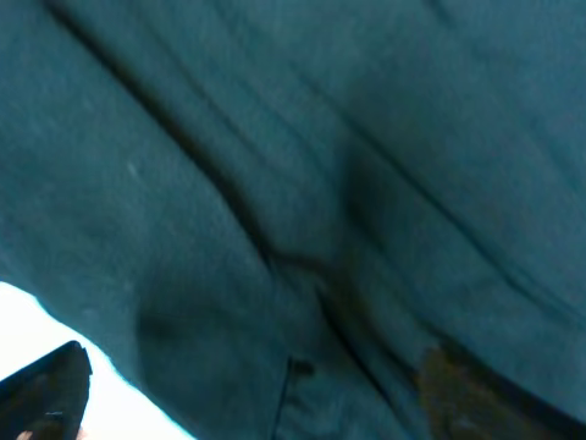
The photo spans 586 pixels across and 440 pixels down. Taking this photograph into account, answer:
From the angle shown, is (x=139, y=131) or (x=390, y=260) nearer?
(x=139, y=131)

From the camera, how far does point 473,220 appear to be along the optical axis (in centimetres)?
15.0

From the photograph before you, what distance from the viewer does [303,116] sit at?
5.57 inches

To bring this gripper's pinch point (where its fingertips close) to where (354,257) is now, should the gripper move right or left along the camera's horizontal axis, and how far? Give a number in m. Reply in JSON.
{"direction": "right", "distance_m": 0.031}

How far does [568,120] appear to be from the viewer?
14.6cm

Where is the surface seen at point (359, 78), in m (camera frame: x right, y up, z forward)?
(0.023, 0.050, 0.143)

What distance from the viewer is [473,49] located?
143mm

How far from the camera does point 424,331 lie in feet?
0.50

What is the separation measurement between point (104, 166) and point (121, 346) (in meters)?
0.06

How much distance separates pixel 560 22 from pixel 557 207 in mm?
62

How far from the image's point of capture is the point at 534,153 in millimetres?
147

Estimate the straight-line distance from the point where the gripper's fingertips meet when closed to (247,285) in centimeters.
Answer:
4.5

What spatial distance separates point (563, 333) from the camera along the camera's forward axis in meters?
0.15

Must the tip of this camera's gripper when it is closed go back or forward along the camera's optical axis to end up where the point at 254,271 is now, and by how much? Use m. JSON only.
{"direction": "forward", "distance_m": 0.043}

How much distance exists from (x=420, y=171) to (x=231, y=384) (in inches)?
4.03

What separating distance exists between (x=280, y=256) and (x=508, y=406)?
84 millimetres

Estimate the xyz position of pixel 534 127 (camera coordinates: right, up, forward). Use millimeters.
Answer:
(84, 32, 146)

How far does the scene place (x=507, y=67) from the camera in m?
0.14

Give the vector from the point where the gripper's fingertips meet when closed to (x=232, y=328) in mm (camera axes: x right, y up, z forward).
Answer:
(-12, -4, 46)

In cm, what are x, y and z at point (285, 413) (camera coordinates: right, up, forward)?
(-0.3, -6.9, 14.1)

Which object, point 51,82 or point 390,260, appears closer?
point 51,82

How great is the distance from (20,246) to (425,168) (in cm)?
14.4

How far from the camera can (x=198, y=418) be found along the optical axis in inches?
5.42
